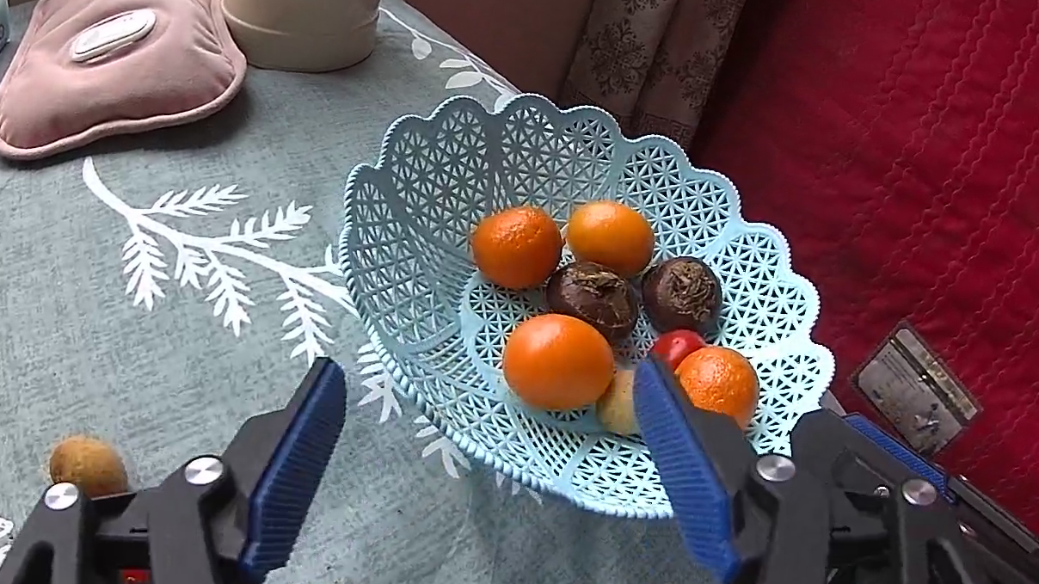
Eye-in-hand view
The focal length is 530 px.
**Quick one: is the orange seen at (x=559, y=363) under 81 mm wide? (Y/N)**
Y

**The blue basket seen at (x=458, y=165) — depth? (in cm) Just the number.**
25.9

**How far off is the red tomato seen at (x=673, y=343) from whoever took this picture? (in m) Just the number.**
0.218

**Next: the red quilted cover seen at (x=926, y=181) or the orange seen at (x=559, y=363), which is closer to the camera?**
orange

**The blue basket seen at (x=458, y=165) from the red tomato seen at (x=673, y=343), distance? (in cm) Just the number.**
13.2

